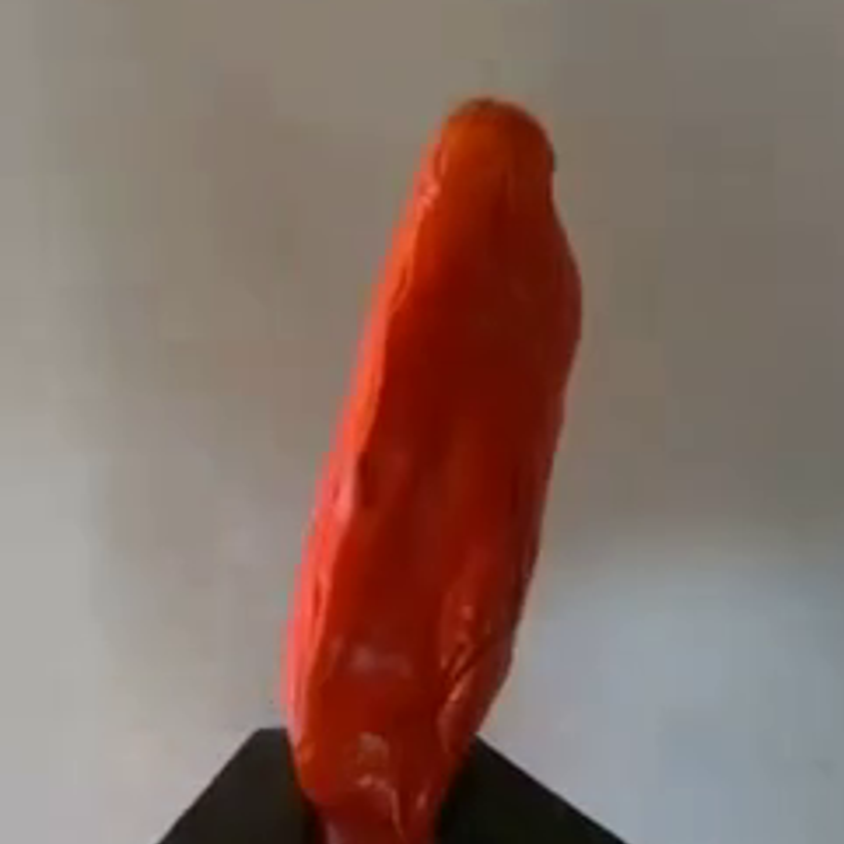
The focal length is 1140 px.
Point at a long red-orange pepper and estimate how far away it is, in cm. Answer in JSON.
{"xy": [439, 460], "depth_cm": 7.8}
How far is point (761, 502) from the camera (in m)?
0.113
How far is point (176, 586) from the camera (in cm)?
13.7
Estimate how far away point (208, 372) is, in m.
0.123
